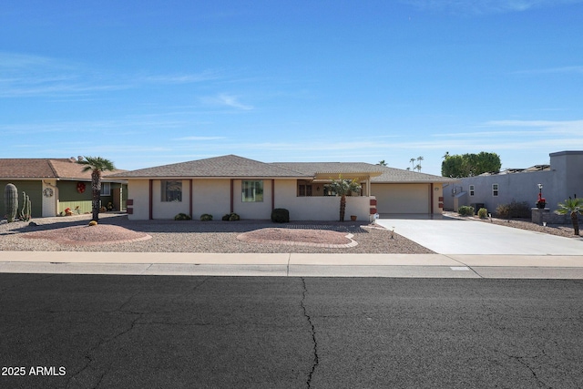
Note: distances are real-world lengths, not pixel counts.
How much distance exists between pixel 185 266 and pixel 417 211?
25.6 metres

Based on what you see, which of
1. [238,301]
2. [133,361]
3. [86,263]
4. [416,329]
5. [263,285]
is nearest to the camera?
[133,361]

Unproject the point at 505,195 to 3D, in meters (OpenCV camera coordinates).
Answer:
(17.29, 0.07, 34.16)

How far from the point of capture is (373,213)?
25906 mm

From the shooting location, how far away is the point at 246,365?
5.26 m

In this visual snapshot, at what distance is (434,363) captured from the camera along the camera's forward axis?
536cm

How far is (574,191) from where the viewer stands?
2605cm

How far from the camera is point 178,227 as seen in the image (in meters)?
22.1

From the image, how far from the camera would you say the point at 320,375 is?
5.01m

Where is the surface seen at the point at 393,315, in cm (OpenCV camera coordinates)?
(177, 211, 735)

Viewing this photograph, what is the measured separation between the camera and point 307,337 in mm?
6273

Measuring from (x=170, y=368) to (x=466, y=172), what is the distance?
72174 mm

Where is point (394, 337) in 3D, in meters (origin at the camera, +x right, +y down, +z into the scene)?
(1.54, 2.12, 6.27)

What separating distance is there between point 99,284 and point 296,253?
6.37m

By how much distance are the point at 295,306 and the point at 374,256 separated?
6.24 metres

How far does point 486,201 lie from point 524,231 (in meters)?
16.0

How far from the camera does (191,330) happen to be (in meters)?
6.56

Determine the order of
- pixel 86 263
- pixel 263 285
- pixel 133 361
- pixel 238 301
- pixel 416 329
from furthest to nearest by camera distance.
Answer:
1. pixel 86 263
2. pixel 263 285
3. pixel 238 301
4. pixel 416 329
5. pixel 133 361

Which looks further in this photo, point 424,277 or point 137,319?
point 424,277

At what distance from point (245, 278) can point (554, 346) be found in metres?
6.76

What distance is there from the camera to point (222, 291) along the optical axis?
909 cm

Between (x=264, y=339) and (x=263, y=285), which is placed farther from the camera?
(x=263, y=285)

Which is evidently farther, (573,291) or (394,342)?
(573,291)
